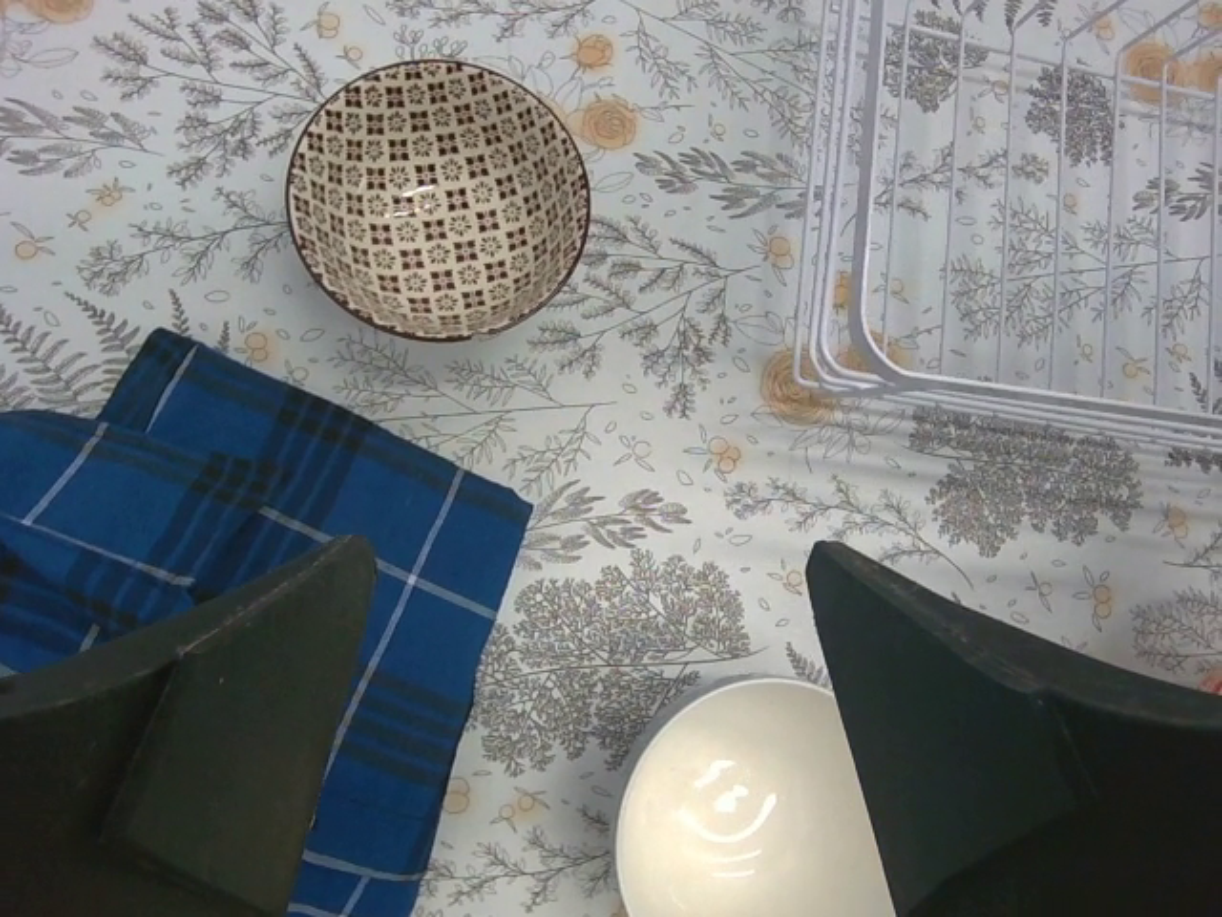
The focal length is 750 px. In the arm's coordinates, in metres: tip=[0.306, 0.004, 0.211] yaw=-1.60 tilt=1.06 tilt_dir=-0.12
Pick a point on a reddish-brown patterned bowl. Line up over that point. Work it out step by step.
Reddish-brown patterned bowl: at (440, 186)
Spot straight below the gripper: (527, 578)
Error right in the image ≈ -0.045 m
Error up in the image ≈ 0.176 m
Image right, in the arm's axes = (cos(yaw), sin(yaw)) = (cos(-1.60), sin(-1.60)) = (-0.029, -1.000)
Image up, in the arm's axes = (-sin(yaw), cos(yaw)) = (1.000, -0.029)
Move = error right × image right + error up × image up = -0.045 × (-0.029, -1.000) + 0.176 × (1.000, -0.029) = (0.177, 0.040) m
New position = tip + move = (0.306, 0.004) + (0.177, 0.040) = (0.483, 0.044) m
Distance to move = √(0.177² + 0.040²) = 0.181 m
Lined up before moving (within 0.02 m)? 0.181 ≥ 0.02, so no
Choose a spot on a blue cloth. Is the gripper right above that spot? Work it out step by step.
Blue cloth: at (329, 472)
Spot straight below the gripper: (527, 578)
Error right in the image ≈ -0.084 m
Error up in the image ≈ 0.043 m
Image right, in the arm's axes = (cos(yaw), sin(yaw)) = (cos(-1.60), sin(-1.60)) = (-0.029, -1.000)
Image up, in the arm's axes = (-sin(yaw), cos(yaw)) = (1.000, -0.029)
Move = error right × image right + error up × image up = -0.084 × (-0.029, -1.000) + 0.043 × (1.000, -0.029) = (0.045, 0.083) m
New position = tip + move = (0.306, 0.004) + (0.045, 0.083) = (0.351, 0.087) m
Distance to move = √(0.045² + 0.083²) = 0.094 m
Lined up (within 0.02 m)? 0.094 ≥ 0.02, so no
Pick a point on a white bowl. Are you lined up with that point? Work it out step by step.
White bowl: at (745, 822)
Spot straight below the gripper: (527, 578)
Error right in the image ≈ 0.099 m
Error up in the image ≈ -0.108 m
Image right, in the arm's axes = (cos(yaw), sin(yaw)) = (cos(-1.60), sin(-1.60)) = (-0.029, -1.000)
Image up, in the arm's axes = (-sin(yaw), cos(yaw)) = (1.000, -0.029)
Move = error right × image right + error up × image up = 0.099 × (-0.029, -1.000) + (-0.108) × (1.000, -0.029) = (-0.111, -0.096) m
New position = tip + move = (0.306, 0.004) + (-0.111, -0.096) = (0.195, -0.092) m
Distance to move = √((-0.111)² + (-0.096)²) = 0.147 m
Lined up (within 0.02 m)? 0.147 ≥ 0.02, so no
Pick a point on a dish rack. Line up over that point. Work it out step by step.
Dish rack: at (1012, 247)
Spot straight below the gripper: (527, 578)
Error right in the image ≈ 0.252 m
Error up in the image ≈ 0.174 m
Image right, in the arm's axes = (cos(yaw), sin(yaw)) = (cos(-1.60), sin(-1.60)) = (-0.029, -1.000)
Image up, in the arm's axes = (-sin(yaw), cos(yaw)) = (1.000, -0.029)
Move = error right × image right + error up × image up = 0.252 × (-0.029, -1.000) + 0.174 × (1.000, -0.029) = (0.167, -0.257) m
New position = tip + move = (0.306, 0.004) + (0.167, -0.257) = (0.473, -0.253) m
Distance to move = √(0.167² + (-0.257)²) = 0.306 m
Lined up before moving (within 0.02 m)? 0.306 ≥ 0.02, so no
